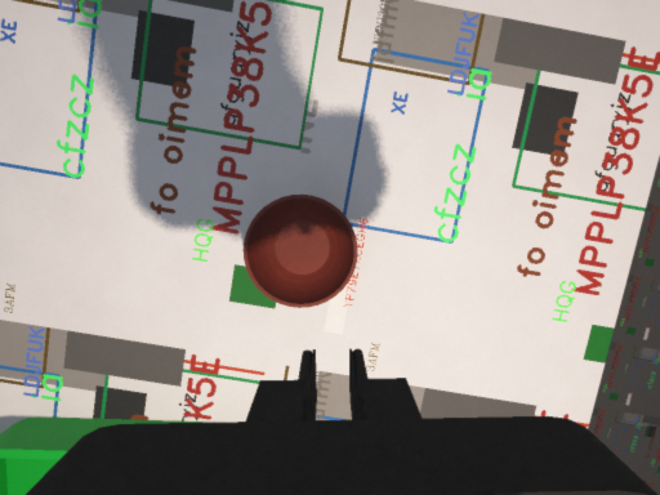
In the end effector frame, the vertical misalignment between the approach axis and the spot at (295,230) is 0.039 m up.
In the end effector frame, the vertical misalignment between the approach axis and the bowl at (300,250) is 0.021 m up.
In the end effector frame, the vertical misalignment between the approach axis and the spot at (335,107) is 0.139 m up.
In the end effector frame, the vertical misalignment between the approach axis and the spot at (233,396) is 0.110 m down.
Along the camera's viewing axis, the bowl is 0.362 m out.
